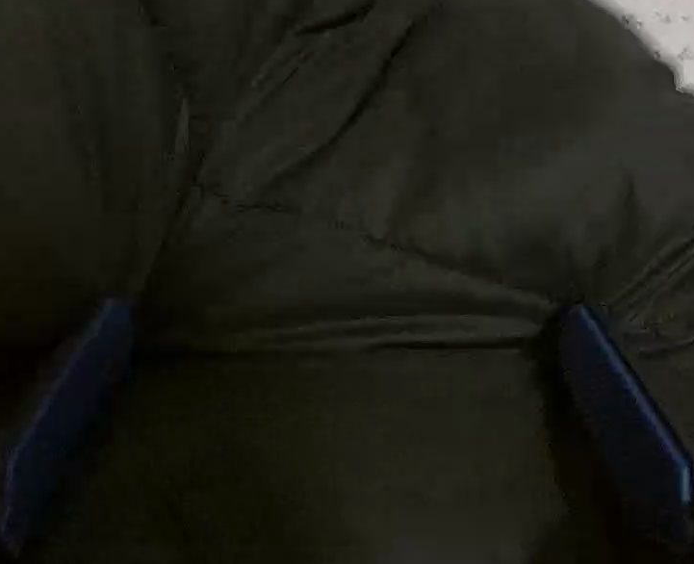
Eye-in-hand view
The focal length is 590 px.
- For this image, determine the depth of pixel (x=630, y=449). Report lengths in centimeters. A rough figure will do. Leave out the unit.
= 9
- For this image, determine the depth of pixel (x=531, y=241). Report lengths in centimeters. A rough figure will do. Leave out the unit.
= 13
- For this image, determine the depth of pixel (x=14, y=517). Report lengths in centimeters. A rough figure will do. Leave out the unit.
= 7
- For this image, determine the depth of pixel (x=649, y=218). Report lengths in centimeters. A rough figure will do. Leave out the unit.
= 13
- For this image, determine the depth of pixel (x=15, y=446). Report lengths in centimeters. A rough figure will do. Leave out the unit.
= 8
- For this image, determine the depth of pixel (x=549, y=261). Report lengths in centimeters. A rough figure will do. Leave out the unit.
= 13
